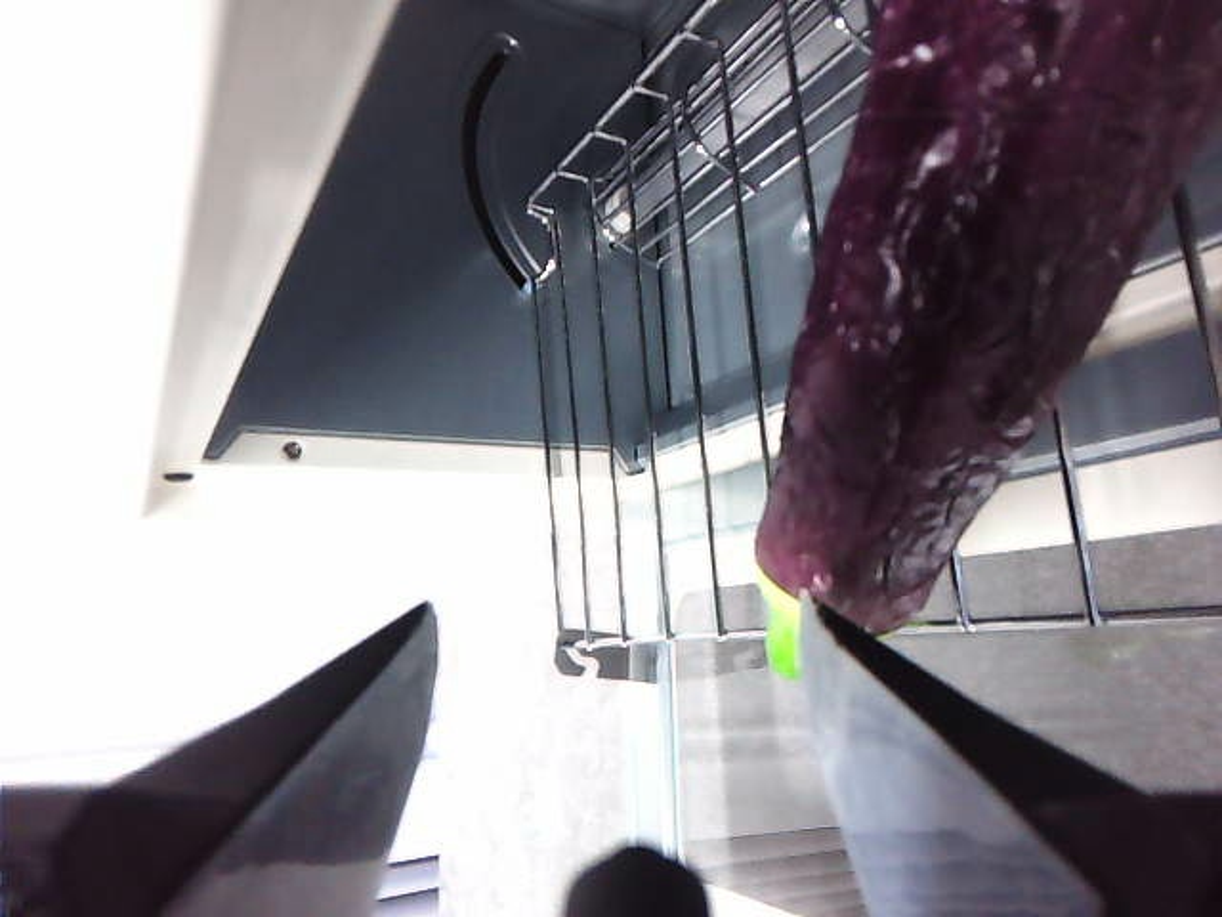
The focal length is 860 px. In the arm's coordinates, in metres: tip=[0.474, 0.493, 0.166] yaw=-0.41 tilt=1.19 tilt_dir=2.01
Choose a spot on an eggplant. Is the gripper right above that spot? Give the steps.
Eggplant: pixel (974, 285)
Going straight down, the gripper lands at: (1150, 656)
Gap right in the image ~ 0.051 m (measured parallel to the ground, though from here the point appears left of the landing spot)
Gap up in the image ~ 0.041 m
Image right, in the arm's axes = (cos(yaw), sin(yaw)) = (cos(-0.41), sin(-0.41)) = (0.917, -0.399)
Image up, in the arm's axes = (-sin(yaw), cos(yaw)) = (0.399, 0.917)
Move = gap right * image right + gap up * image up = 0.051 * (0.917, -0.399) + 0.041 * (0.399, 0.917) = (0.063, 0.017) m
New position = tip + move = (0.474, 0.493) + (0.063, 0.017) = (0.537, 0.510) m
Length of the move = sqrt(0.063**2 + 0.017**2) = 0.065 m
Lined up (within 0.02 m)? 0.065 >= 0.02, so no
